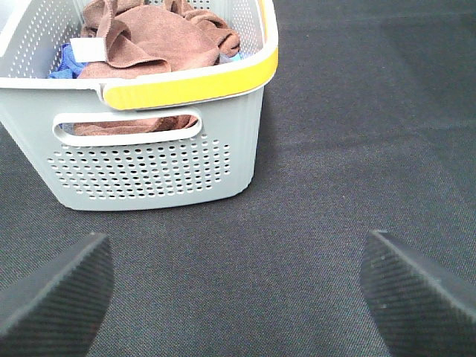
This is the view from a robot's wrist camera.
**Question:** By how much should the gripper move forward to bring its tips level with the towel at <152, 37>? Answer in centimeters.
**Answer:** 43.0 centimetres

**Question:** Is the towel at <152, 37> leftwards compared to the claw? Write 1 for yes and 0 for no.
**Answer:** 1

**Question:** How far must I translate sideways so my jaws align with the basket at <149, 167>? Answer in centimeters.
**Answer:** left by 8.1 centimetres

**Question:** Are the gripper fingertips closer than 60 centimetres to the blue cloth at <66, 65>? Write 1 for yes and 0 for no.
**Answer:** 1

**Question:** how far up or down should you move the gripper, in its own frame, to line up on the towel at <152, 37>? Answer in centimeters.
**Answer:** up by 5.3 centimetres

